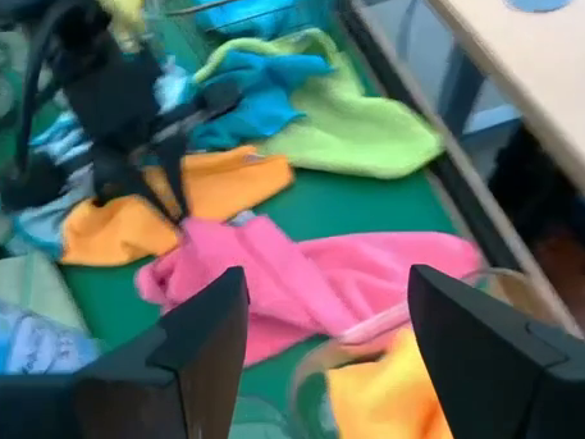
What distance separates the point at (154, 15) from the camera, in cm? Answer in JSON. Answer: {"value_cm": 55.8}
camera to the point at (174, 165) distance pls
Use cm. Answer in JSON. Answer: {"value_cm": 31.6}
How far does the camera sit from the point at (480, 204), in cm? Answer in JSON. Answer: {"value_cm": 39.7}
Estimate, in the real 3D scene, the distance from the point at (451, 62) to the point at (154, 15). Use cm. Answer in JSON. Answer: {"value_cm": 86.1}
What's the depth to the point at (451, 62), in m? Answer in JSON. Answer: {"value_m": 1.135}
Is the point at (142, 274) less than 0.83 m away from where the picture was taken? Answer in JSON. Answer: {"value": true}
